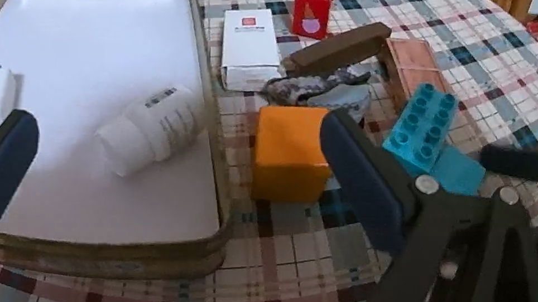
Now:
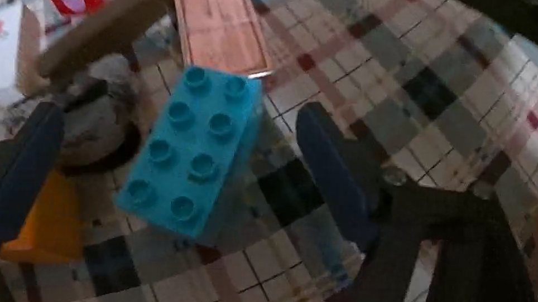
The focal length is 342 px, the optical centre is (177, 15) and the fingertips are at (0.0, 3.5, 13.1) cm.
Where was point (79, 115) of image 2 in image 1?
[340, 92]
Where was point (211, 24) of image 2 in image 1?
[414, 67]
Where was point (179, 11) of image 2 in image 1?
[393, 53]
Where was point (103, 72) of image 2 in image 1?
[359, 71]
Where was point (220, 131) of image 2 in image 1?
[443, 118]
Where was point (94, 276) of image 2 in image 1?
[323, 215]
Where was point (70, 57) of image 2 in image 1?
[324, 59]
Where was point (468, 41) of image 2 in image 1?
out of view
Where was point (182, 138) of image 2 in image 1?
[421, 118]
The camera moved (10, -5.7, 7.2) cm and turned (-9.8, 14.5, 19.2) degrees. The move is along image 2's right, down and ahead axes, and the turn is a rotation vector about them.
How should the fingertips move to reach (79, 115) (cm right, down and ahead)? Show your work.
Match in image 1: (340, 92)
Lens distortion: too large to triangulate
Estimated depth ~ 13.1 cm
Right of the camera ~ -4.0 cm
Down from the camera ~ 4.0 cm
From the fingertips = (right, down, depth) - fingertips = (-4.0, 4.0, 13.1) - (0.0, 3.5, 13.1) = (-4.0, 0.5, 0.0) cm
Would closing now pinch that exact spot? maybe
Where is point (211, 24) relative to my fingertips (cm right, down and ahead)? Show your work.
Match in image 1: (414, 67)
Lens distortion: too large to triangulate
Estimated depth ~ 17.7 cm
Right of the camera = (x - centre x) * depth / focal length = (211 - 177) * 17.7 / 342 = 1.8 cm
Down from the camera = (y - centre y) * depth / focal length = (24 - 15) * 17.7 / 342 = 0.5 cm
From the fingertips = (right, down, depth) - fingertips = (1.8, 0.5, 17.7) - (0.0, 3.5, 13.1) = (1.8, -3.0, 4.6) cm
Would closing now pinch that exact spot? no
